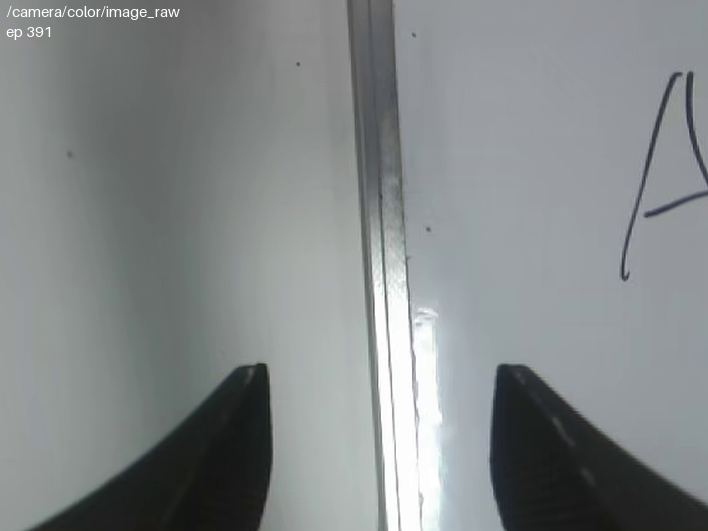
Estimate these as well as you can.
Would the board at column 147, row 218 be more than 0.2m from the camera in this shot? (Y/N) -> Y
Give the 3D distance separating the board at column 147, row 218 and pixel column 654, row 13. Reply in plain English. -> The distance is about 0.239m.
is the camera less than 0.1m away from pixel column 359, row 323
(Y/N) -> N
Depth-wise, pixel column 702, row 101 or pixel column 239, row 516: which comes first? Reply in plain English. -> Pixel column 239, row 516.
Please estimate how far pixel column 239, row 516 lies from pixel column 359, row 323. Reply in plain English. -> About 0.182m.
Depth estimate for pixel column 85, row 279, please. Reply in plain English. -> Estimated at 0.269m.
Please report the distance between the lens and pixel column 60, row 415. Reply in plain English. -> Estimated at 0.276m.
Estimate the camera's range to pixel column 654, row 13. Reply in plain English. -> 0.268m, roughly.
